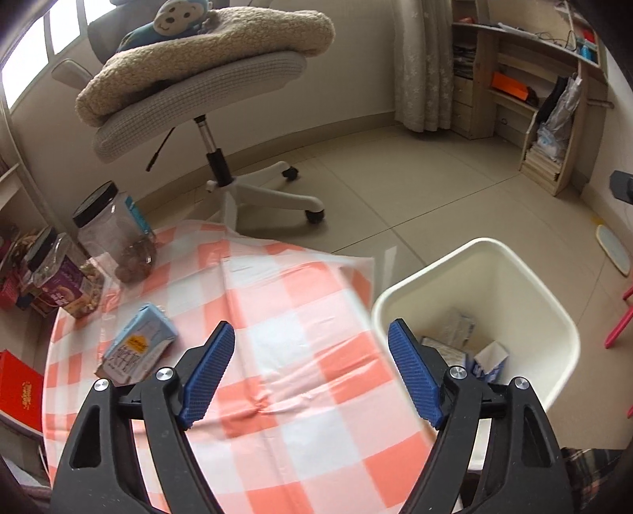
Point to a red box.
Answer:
(20, 388)

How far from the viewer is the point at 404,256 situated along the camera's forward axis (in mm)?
614

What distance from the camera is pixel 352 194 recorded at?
82.5 centimetres

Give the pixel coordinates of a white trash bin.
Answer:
(514, 253)

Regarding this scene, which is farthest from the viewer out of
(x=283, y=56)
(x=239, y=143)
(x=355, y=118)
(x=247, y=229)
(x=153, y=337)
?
(x=355, y=118)

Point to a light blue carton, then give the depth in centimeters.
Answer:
[137,348], 21.2 centimeters

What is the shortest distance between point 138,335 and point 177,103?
1.138ft

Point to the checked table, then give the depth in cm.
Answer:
(301,403), 19.2 cm

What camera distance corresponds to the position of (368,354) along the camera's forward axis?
0.214m

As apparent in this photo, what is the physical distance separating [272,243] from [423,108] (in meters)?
1.113

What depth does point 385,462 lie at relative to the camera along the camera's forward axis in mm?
143

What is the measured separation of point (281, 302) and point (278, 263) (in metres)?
0.060

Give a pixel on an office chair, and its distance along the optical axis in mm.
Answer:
[205,131], 562 mm

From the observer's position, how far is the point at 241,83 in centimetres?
32.9

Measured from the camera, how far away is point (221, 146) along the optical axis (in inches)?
40.75

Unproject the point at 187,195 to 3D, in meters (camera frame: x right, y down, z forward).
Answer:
(-0.621, -0.335, 1.075)

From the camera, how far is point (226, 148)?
1.056 m

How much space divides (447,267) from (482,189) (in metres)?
0.756

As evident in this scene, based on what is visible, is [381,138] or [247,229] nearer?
[247,229]

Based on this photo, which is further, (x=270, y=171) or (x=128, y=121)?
(x=270, y=171)

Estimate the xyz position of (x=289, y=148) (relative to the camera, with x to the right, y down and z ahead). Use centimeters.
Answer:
(-11.3, -58.7, 116.6)

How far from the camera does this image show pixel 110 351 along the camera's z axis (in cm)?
19.4
